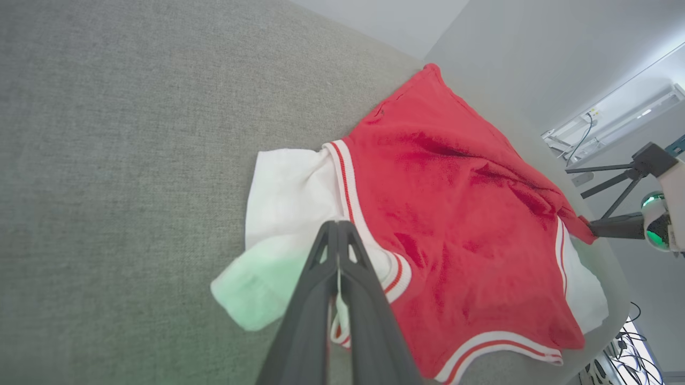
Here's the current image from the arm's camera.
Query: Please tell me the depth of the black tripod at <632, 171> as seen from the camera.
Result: 0.956 m
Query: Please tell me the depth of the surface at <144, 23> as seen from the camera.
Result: 0.181 m
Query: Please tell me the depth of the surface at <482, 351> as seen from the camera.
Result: 0.186 m
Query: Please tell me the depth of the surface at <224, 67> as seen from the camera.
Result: 0.192 m
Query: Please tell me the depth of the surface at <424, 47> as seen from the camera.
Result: 0.695 m
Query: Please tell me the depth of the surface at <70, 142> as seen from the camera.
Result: 0.124 m
